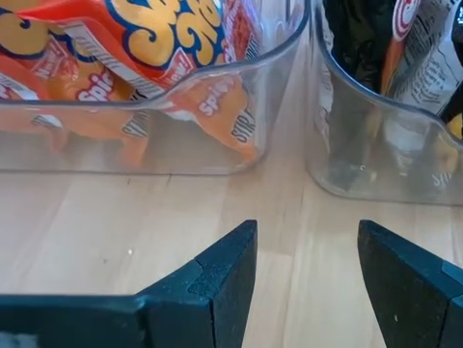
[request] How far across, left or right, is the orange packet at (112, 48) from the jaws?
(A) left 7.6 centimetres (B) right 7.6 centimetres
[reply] (A) left 7.6 centimetres
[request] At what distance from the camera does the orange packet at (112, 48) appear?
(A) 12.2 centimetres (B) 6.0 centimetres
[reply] (A) 12.2 centimetres
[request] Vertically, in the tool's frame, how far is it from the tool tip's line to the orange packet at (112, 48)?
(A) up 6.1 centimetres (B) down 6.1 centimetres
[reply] (A) up 6.1 centimetres
